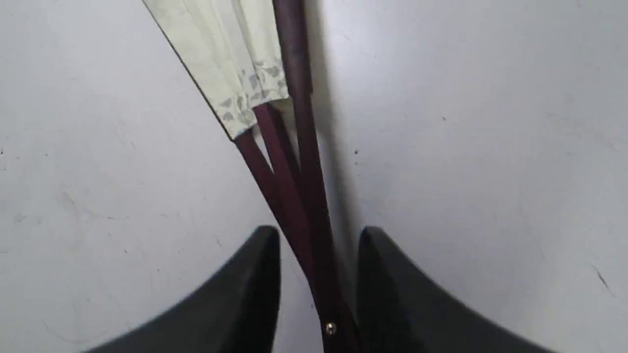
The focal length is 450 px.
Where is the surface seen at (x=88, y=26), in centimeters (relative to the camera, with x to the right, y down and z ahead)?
(-15.9, -8.5, 31.0)

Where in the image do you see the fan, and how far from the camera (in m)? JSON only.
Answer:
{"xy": [294, 196], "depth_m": 0.222}

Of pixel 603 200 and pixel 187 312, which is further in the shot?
pixel 603 200

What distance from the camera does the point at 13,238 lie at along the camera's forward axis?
308 millimetres

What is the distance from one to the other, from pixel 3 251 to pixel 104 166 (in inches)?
4.02

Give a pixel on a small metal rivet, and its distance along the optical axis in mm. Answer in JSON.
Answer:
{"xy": [330, 327], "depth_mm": 198}

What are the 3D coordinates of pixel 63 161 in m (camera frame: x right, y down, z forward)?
(-0.171, 0.008, 0.302)

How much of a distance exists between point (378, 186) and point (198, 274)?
0.12 m

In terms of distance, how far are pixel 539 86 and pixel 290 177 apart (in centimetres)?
12.7

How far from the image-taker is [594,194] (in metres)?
0.20

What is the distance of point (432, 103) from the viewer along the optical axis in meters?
0.23

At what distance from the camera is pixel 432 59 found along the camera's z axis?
0.23m

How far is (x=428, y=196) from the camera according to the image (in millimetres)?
221

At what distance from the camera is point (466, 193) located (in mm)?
215

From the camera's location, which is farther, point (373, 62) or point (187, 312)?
point (373, 62)

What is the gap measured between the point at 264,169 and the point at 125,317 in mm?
125

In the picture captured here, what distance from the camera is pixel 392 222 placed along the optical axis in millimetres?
225

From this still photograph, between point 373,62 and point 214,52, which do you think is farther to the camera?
point 214,52

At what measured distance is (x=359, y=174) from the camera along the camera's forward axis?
0.766 ft
